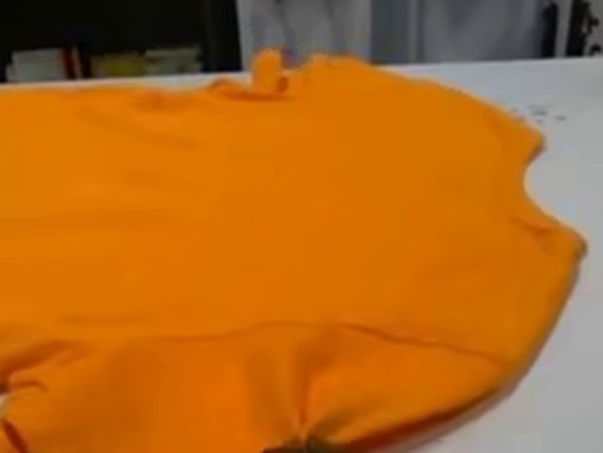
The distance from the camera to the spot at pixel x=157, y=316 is 320 mm.
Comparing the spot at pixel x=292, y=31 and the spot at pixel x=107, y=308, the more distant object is the spot at pixel x=292, y=31.
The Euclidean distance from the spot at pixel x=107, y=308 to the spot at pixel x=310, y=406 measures 121 mm.
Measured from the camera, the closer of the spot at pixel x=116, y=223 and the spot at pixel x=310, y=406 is the spot at pixel x=310, y=406.
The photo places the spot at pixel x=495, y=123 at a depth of 514 mm.
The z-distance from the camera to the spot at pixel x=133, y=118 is 580 mm.
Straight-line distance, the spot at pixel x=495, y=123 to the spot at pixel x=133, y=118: 278 mm.
